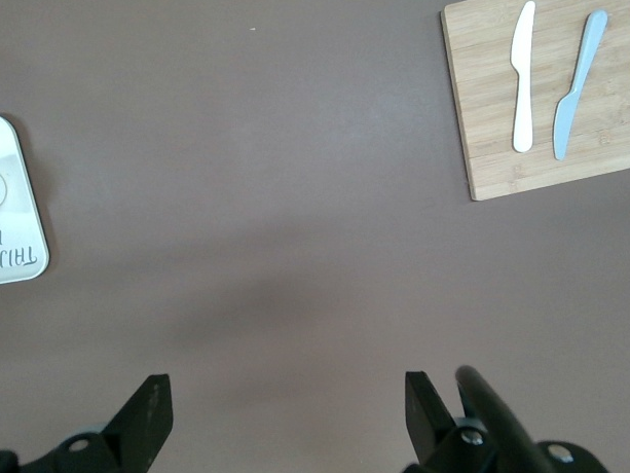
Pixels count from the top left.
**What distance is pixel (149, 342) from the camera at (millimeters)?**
553 mm

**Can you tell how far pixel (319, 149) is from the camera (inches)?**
20.0 in

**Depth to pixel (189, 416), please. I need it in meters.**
0.570 m

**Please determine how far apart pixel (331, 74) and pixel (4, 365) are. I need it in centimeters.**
60.7 cm

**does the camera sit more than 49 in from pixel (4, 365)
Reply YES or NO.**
NO

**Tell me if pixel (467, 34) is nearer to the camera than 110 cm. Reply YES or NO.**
YES

